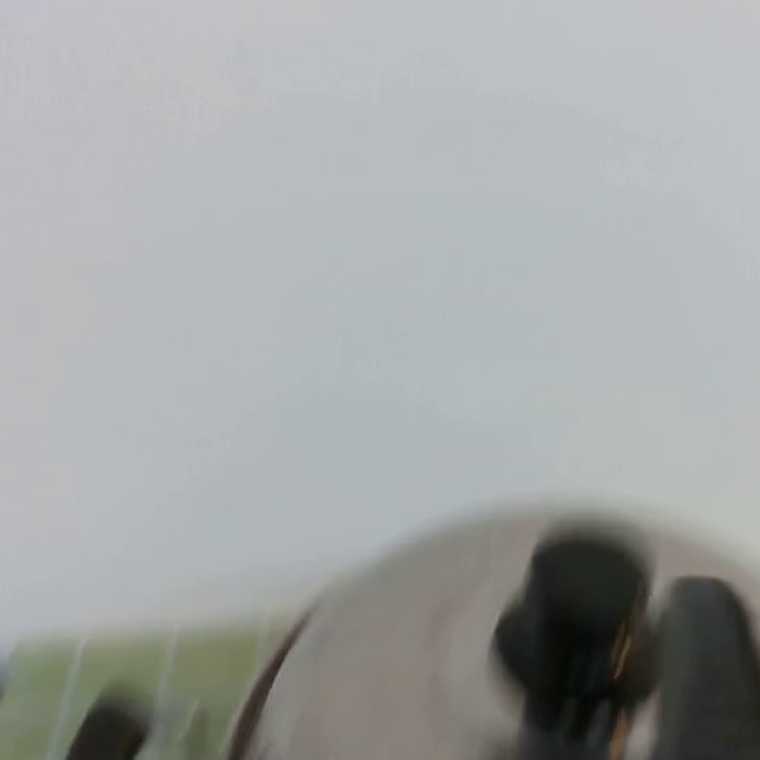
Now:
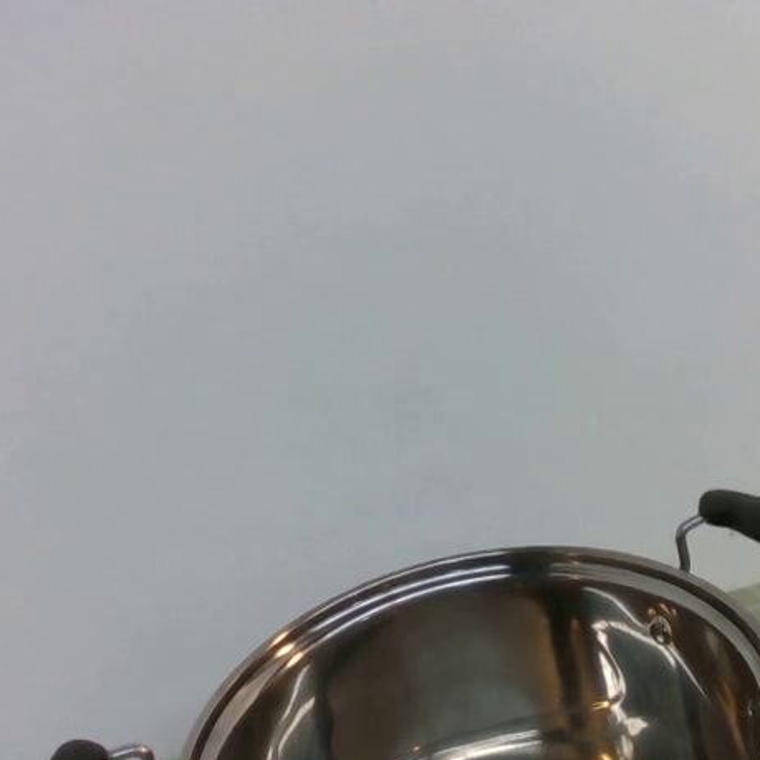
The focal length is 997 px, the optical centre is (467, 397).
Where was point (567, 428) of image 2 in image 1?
[693, 382]
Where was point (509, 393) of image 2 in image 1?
[640, 335]
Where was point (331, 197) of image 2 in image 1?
[494, 79]
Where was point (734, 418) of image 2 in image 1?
out of view
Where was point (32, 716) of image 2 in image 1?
[68, 568]
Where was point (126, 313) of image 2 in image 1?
[233, 174]
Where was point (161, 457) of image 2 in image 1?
[245, 337]
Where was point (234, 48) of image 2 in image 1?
out of view
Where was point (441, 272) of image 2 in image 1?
[599, 188]
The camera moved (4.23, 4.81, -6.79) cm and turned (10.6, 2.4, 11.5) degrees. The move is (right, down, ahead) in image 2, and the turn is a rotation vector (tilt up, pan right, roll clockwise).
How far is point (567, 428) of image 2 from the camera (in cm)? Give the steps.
Same point in image 1: (693, 382)
Lens distortion: small
Corrected for the turn = (693, 382) rotated by (-10.6, -2.4, -11.5) degrees = (663, 525)
Parallax in y = 525 - 428 = 97 px
Pixels from centre = 525 - 397 = 128 px
Depth = (focal length * move down - pixels from centre * move ahead) / parallax = (997 * 4.81 - 128 * (-6.79)) / 97 = (4795.57 - (-869.12)) / 97 = 5664.69 / 97 = 58.4 cm
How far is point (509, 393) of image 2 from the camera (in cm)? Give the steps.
Same point in image 1: (640, 335)
Lens distortion: small
Corrected for the turn = (640, 335) rotated by (-10.6, -2.4, -11.5) degrees = (601, 490)
Parallax in y = 490 - 393 = 97 px
Pixels from centre = 490 - 397 = 93 px
Depth = (focal length * move down - pixels from centre * move ahead) / parallax = (997 * 4.81 - 93 * (-6.79)) / 97 = (4795.57 - (-631.47)) / 97 = 5427.04 / 97 = 55.9 cm
